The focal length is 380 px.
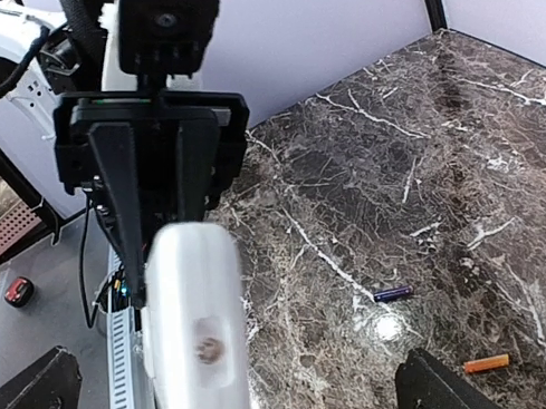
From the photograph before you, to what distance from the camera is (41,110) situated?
429 millimetres

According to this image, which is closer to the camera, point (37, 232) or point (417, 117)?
point (417, 117)

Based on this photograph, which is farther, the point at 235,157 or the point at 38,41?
the point at 38,41

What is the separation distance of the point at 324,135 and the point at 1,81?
0.506 m

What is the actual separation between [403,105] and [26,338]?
0.783 metres

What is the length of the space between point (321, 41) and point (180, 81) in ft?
2.008

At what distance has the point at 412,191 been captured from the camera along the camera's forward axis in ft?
1.582

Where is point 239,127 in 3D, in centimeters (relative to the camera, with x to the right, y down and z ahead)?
(-1.8, -4.2, 20.6)

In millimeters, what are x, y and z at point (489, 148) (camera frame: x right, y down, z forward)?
(302, -72, 472)

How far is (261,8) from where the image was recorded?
2.172 feet

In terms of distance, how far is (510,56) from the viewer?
58.7 cm

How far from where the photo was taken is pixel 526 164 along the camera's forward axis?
428 mm

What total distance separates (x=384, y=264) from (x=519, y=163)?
231mm

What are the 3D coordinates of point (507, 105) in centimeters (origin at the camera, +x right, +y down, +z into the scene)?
(37.1, -14.8, 51.1)

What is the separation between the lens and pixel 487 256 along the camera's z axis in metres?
0.374

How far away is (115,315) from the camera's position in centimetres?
52.3

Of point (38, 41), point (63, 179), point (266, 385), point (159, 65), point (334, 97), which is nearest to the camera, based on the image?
point (159, 65)

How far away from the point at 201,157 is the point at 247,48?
0.600 meters

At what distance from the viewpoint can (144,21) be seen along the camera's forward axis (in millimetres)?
121

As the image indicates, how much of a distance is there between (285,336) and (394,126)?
0.369 meters

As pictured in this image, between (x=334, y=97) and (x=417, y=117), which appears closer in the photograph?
(x=417, y=117)

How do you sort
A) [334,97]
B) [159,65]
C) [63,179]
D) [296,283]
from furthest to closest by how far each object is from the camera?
[334,97] → [296,283] → [63,179] → [159,65]

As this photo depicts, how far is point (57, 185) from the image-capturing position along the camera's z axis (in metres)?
0.748
